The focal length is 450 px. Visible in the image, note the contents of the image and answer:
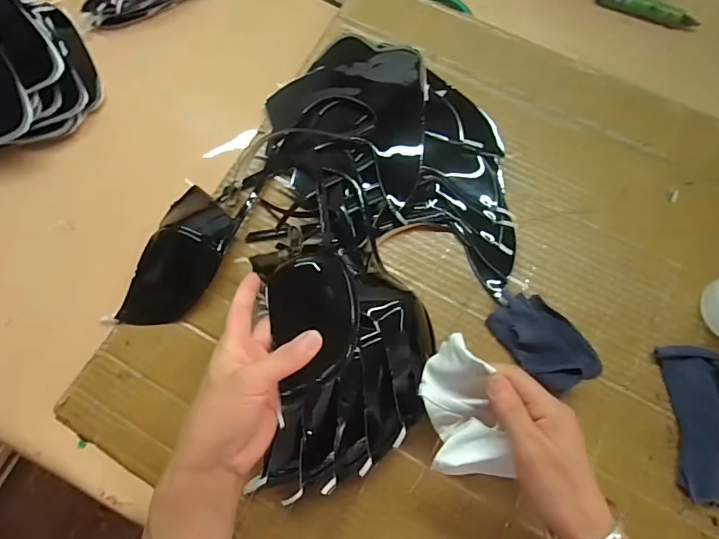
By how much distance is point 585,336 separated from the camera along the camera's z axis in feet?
1.411

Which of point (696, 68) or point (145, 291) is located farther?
point (696, 68)

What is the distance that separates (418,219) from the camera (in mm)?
463

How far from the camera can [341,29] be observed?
54.1cm

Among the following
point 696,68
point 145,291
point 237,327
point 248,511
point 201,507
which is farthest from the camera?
point 696,68

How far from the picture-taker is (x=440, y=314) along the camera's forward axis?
0.441 m

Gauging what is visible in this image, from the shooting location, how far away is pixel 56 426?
419mm

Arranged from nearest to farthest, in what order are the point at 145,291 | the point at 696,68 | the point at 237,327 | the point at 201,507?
the point at 201,507
the point at 237,327
the point at 145,291
the point at 696,68

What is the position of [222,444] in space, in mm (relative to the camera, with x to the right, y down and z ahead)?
(-86, 110, 285)

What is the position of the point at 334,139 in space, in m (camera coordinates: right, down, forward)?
(-0.026, -0.138, 0.481)

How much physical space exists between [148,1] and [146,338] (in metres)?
0.414

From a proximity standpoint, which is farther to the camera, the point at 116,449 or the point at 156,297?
the point at 156,297

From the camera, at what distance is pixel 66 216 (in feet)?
1.565

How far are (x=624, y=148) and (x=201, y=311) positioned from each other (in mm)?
477

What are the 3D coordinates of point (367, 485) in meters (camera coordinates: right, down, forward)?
(0.007, 0.191, 0.399)

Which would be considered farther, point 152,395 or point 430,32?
point 430,32

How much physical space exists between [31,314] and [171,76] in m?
0.314

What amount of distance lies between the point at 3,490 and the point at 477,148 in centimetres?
134.6

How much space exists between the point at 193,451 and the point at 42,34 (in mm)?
505

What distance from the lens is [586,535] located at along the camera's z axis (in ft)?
0.946

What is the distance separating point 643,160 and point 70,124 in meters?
0.628

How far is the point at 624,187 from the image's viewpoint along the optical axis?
471mm

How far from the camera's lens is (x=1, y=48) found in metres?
0.492
